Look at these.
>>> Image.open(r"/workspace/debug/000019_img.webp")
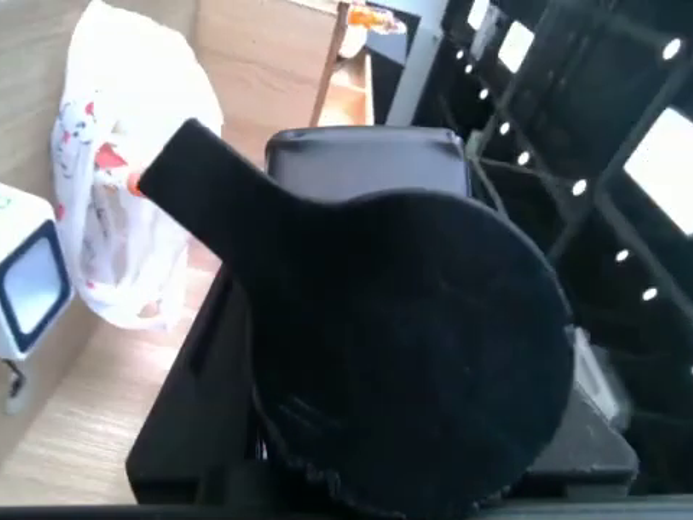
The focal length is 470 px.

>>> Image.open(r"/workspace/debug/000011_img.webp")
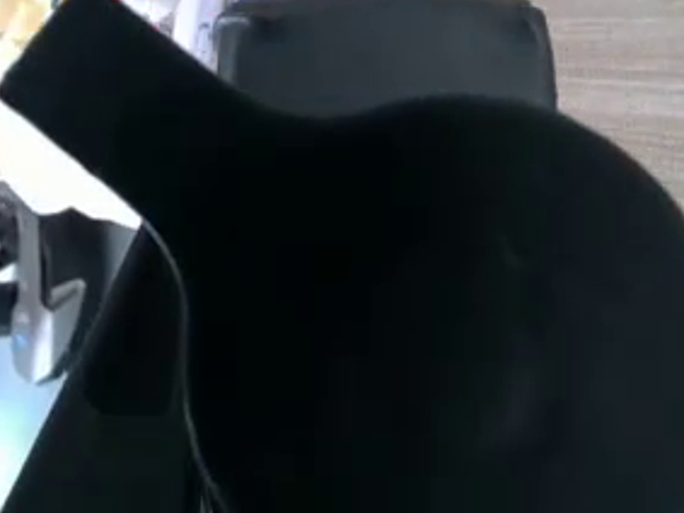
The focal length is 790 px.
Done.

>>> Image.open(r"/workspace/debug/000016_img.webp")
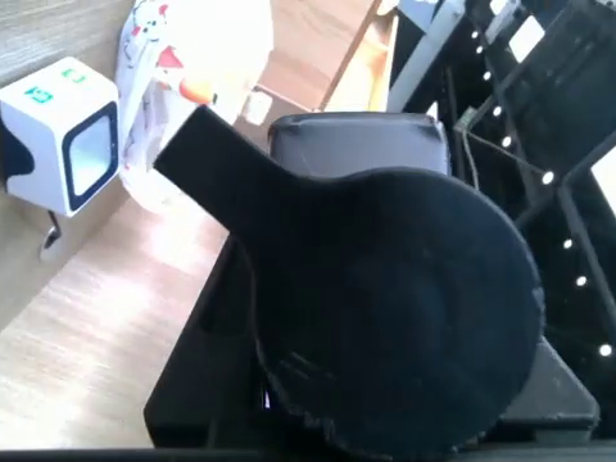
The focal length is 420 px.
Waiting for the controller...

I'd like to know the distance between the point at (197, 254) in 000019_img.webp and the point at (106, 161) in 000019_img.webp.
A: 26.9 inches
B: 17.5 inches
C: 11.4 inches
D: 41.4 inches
B

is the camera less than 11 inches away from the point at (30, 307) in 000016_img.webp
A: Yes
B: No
B

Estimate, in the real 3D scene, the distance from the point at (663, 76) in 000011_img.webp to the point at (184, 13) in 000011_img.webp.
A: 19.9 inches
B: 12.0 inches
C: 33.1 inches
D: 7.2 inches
B

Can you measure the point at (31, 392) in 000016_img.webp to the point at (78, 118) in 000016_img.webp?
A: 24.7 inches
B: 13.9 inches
B

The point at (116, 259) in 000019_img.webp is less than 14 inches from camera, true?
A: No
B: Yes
A

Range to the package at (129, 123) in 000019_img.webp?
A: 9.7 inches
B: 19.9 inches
B

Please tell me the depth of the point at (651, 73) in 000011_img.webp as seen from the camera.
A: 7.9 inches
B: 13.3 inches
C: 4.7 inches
B

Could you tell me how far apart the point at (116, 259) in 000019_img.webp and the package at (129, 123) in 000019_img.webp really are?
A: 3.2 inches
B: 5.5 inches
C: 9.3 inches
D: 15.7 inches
C

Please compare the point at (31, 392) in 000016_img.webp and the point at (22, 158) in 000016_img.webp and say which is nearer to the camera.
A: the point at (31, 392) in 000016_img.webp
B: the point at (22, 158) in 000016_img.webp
B

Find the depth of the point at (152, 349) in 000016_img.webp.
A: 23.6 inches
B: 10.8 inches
A

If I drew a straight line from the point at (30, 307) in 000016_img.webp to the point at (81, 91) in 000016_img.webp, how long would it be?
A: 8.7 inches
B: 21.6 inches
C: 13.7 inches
C

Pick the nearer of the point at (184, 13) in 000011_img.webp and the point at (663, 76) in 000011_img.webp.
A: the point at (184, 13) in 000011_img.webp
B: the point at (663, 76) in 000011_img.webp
B

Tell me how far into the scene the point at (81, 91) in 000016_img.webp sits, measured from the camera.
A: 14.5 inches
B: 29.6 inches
A

